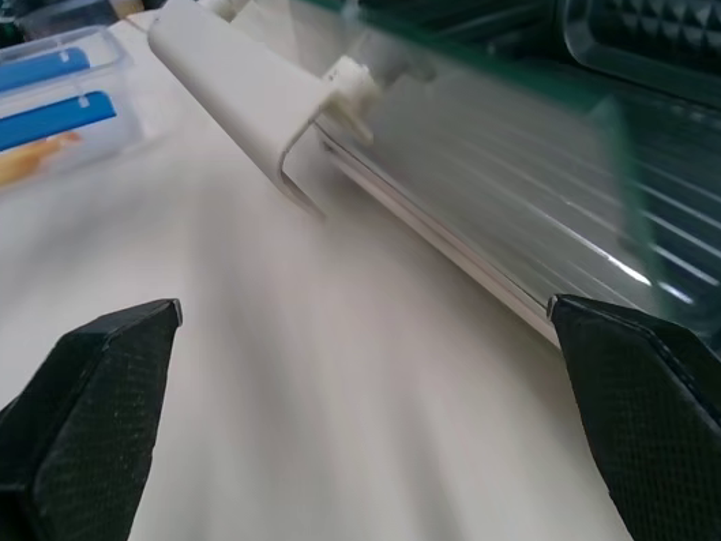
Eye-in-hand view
Estimate how far from the lens the food container at column 11, row 134 is. Roughly is fine. Answer: 0.37 m
What's the depth to pixel column 138, row 464? Roughly is fine. Answer: 0.08 m
Tell me the distance from the viewpoint to pixel column 341, row 344. Roughly is fine. Answer: 0.24 m
